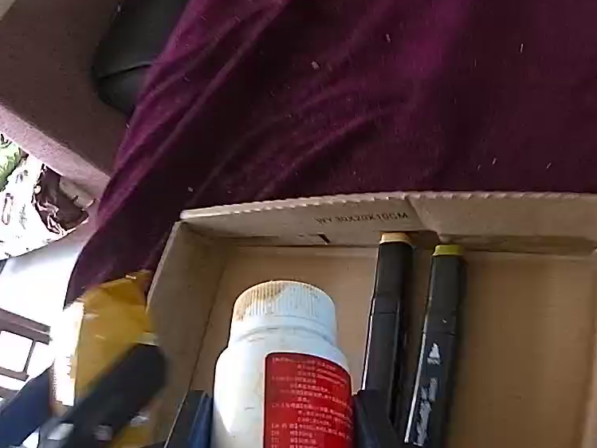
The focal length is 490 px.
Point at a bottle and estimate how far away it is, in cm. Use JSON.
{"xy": [284, 398], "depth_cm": 10.0}
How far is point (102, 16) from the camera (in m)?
1.144
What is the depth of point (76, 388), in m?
0.160
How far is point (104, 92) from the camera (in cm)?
116.9
